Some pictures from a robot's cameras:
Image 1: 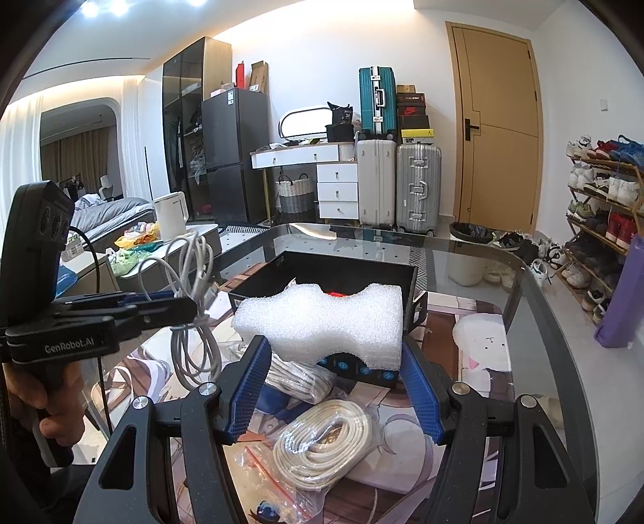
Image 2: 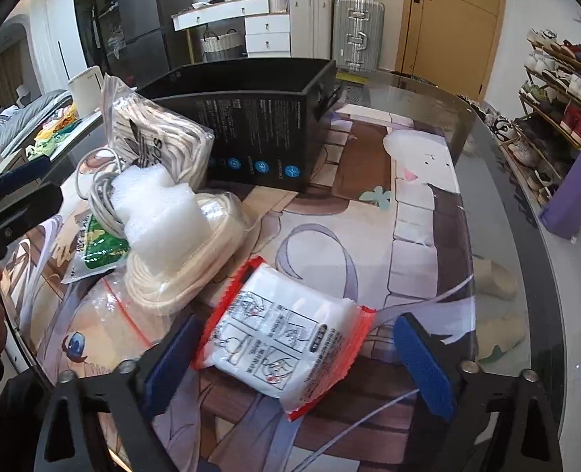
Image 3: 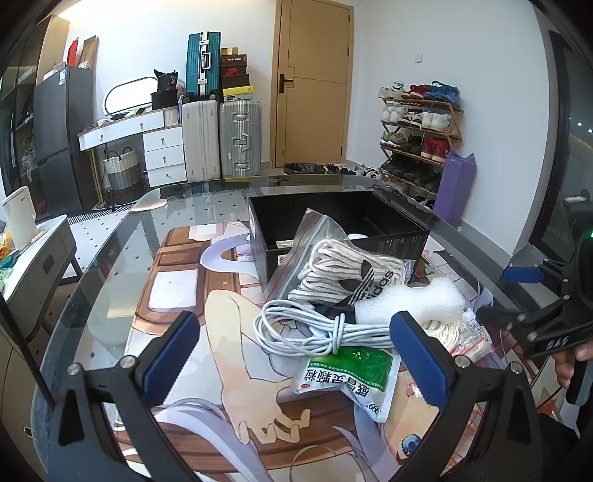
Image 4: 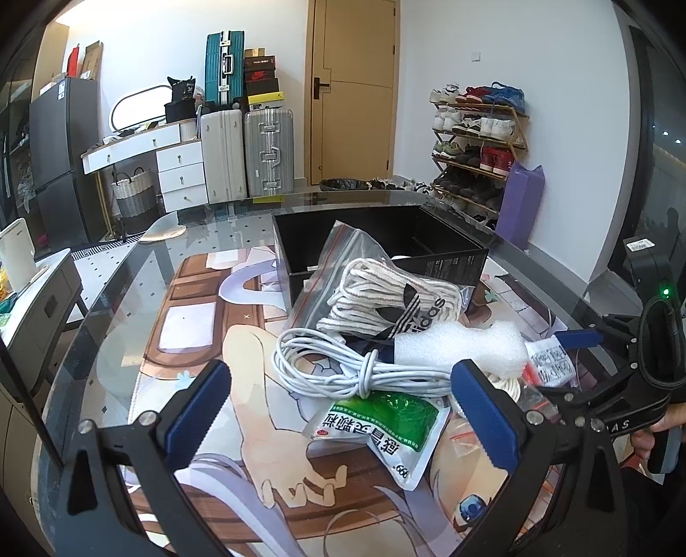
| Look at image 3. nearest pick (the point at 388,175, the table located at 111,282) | the table located at 111,282 |
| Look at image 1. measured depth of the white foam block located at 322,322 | 11.5 centimetres |
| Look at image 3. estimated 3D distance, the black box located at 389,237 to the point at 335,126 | 263.7 centimetres |
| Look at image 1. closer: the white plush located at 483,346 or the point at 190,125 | the white plush located at 483,346 |
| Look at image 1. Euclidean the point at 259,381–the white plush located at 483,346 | 26.3 centimetres |
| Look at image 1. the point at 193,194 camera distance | 247.1 centimetres |
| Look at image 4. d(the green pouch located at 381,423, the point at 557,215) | 167.1 centimetres |
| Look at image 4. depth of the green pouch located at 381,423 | 14.1 centimetres |
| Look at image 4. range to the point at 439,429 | 14.3 centimetres |
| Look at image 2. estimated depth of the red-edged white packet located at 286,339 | 9.0 centimetres |
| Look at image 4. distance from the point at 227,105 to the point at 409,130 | 168.4 centimetres |
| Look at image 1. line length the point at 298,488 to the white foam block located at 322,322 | 13.3 centimetres |
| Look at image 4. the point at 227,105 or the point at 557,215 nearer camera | the point at 557,215 |
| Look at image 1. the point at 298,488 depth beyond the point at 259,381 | 3.1 centimetres |
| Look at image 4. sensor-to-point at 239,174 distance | 165.8 centimetres |
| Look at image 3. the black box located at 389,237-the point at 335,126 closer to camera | the black box located at 389,237 |
